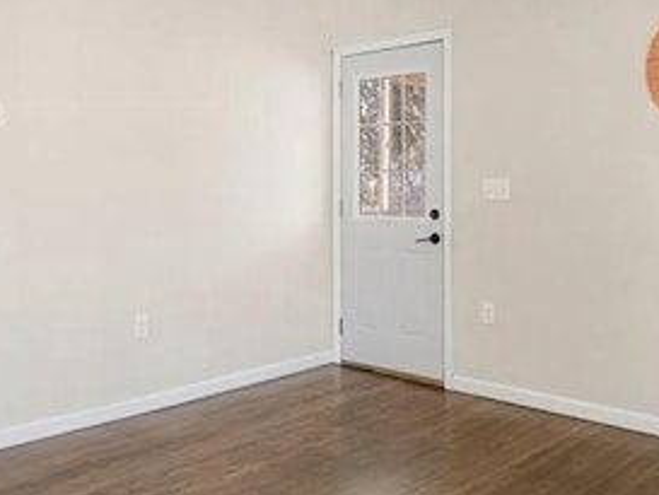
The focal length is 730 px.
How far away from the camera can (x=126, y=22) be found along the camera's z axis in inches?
153

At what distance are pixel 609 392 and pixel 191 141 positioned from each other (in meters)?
2.66

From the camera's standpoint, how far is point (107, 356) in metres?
3.91

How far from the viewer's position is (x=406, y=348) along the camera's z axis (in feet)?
15.6

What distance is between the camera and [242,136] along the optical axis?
14.8ft

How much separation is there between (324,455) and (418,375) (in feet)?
4.60

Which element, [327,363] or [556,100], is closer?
[556,100]

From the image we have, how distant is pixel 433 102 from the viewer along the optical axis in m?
4.53

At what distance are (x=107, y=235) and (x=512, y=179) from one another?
2.26 metres

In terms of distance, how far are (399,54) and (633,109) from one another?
1.55 m

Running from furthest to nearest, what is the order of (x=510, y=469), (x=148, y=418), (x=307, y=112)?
(x=307, y=112) → (x=148, y=418) → (x=510, y=469)

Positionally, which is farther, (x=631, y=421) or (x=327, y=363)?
(x=327, y=363)

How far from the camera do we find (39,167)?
3585mm

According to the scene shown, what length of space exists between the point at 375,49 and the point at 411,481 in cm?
282

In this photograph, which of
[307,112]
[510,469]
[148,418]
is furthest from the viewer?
[307,112]

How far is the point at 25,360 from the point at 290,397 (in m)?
1.50

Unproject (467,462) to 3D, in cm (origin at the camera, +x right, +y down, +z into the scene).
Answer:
(61, 96, 334)

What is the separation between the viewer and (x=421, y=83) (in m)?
4.61

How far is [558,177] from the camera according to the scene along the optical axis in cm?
399

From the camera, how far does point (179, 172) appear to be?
165 inches

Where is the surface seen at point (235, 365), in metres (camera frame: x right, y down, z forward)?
(-0.58, 0.72, 4.53)

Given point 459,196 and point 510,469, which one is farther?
point 459,196

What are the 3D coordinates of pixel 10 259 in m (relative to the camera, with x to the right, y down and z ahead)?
(-1.53, 0.05, 3.50)
